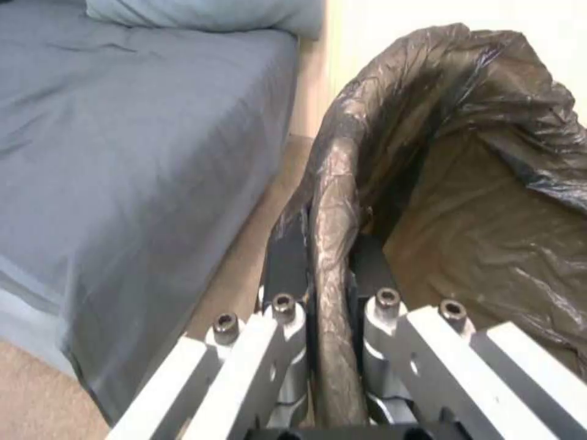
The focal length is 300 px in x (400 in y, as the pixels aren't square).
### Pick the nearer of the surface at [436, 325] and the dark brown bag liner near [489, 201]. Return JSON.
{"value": "surface at [436, 325]"}

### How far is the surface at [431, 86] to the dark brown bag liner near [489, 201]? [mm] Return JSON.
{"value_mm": 82}

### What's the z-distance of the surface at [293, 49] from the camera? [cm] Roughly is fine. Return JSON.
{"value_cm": 78}

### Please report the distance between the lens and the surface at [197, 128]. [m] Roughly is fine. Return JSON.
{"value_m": 0.47}

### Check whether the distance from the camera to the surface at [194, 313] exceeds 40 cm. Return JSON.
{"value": true}

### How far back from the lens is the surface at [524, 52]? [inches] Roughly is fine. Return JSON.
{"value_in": 6}

